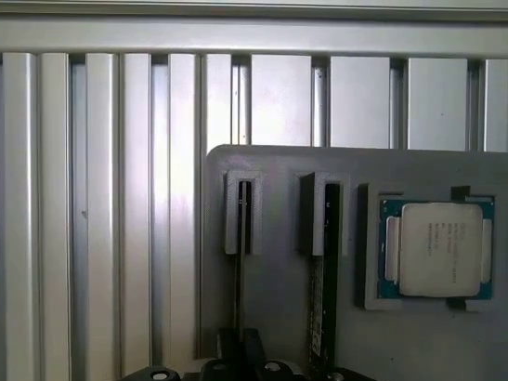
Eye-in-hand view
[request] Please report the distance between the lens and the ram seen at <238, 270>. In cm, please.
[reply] About 16.7 cm.
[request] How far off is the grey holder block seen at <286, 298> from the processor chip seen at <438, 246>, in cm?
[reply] Straight line: 7.2 cm.
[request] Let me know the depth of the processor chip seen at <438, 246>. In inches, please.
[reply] Estimated at 6.4 in.
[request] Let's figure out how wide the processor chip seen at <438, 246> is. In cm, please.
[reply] It's about 5.1 cm across.
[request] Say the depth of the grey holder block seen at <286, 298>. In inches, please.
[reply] Roughly 6.9 in from the viewpoint.
